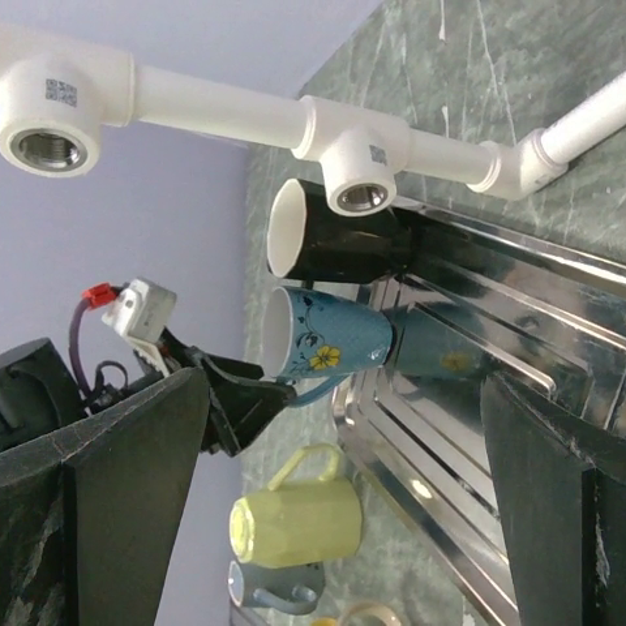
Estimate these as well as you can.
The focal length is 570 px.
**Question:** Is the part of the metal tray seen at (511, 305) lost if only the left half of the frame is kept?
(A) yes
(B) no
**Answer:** (A)

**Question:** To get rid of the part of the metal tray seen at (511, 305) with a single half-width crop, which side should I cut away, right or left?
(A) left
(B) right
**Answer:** (B)

